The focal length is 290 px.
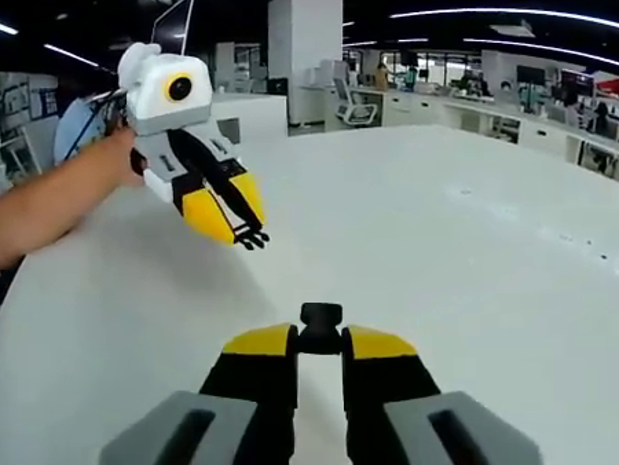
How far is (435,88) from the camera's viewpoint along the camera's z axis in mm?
3305

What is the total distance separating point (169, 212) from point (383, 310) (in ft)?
0.96

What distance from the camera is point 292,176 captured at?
46.1cm

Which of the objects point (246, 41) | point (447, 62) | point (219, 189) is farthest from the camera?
point (246, 41)

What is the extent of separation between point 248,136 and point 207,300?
2.00 metres

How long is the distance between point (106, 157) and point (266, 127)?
6.312 ft

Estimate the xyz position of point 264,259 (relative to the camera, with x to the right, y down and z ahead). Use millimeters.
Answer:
(-42, 25, 268)

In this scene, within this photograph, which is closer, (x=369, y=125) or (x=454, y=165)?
(x=454, y=165)

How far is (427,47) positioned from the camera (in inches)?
162.54

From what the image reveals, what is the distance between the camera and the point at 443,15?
3.59 m

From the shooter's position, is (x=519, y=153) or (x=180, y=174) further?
(x=519, y=153)

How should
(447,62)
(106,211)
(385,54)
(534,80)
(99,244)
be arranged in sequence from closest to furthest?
(99,244) < (106,211) < (534,80) < (447,62) < (385,54)

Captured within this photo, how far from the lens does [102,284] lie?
8.87 inches

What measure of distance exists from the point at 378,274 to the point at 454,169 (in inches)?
14.12

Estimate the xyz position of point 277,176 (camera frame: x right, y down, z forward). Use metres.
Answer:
(-0.053, -0.090, 0.462)

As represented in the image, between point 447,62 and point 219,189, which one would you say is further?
point 447,62

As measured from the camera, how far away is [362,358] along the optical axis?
0.09 meters

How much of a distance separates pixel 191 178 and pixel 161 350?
5.24 inches

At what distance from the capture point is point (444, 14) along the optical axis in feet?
11.53

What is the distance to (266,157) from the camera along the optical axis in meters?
0.56

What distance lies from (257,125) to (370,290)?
2025mm

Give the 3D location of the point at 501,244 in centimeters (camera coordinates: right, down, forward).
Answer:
(21.0, 1.8, 27.0)

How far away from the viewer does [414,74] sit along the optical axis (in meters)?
4.05
